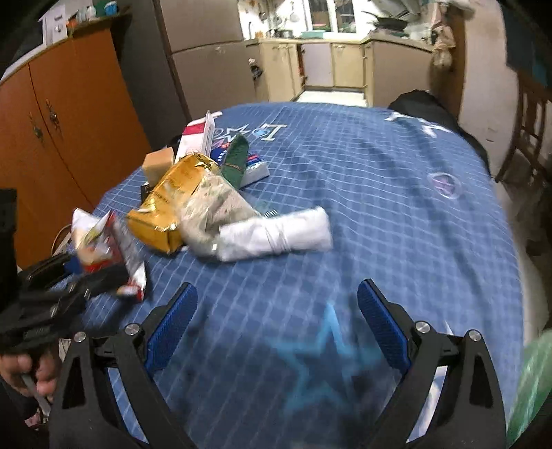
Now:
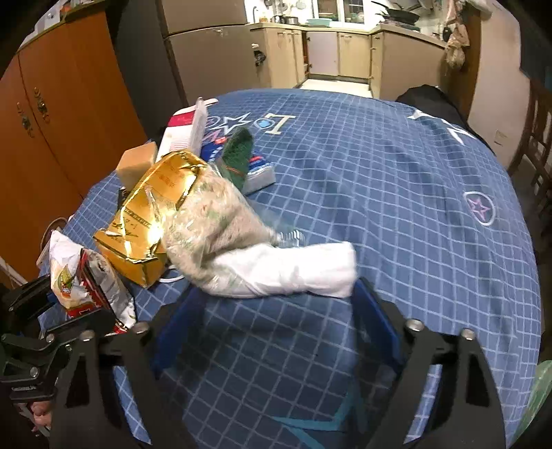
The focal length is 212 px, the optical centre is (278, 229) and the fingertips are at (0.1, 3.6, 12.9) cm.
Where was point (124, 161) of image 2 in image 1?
[148, 161]
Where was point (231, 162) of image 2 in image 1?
[231, 160]
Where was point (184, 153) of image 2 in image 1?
[199, 154]
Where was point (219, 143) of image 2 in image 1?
[224, 148]
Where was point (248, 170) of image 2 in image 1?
[247, 166]
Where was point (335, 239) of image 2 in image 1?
[313, 208]
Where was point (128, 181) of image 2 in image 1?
[152, 177]
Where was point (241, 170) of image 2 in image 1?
[240, 166]
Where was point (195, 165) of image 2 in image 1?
[207, 163]
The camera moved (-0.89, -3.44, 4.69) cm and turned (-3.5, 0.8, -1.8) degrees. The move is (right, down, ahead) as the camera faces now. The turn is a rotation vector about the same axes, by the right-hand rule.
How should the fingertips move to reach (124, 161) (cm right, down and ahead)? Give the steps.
Same point in image 1: (148, 161)
Lens distortion: large, but it has little effect on this depth
Without the rotation = (148, 161) rotated by (3.5, -0.8, 1.8) degrees = (143, 141)
Shift in y = 141 - 161 = -20 px
Pixels from centre = 141 - 229 = -88 px
Depth = (focal length * move down - pixels from centre * move ahead) / shift = (212 * (-3.44) - (-88) * 4.69) / (-20) = (-729.28 - (-412.72)) / (-20) = -316.56 / (-20) = 15.8 cm
Right of the camera ~ -14.9 cm
Down from the camera ~ -6.6 cm
Offset = (right, down, depth) - fingertips = (-14.9, -6.6, 15.8) - (0.1, 3.6, 12.9) = (-15.0, -10.2, 2.9) cm
Between the fingers? no
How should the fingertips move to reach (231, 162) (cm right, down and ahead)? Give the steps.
Same point in image 1: (231, 160)
Lens distortion: too large to triangulate
Depth ~ 14.4 cm
Right of the camera ~ -3.4 cm
Down from the camera ~ -4.8 cm
Offset = (right, down, depth) - fingertips = (-3.4, -4.8, 14.4) - (0.1, 3.6, 12.9) = (-3.5, -8.4, 1.5) cm
Between the fingers? no
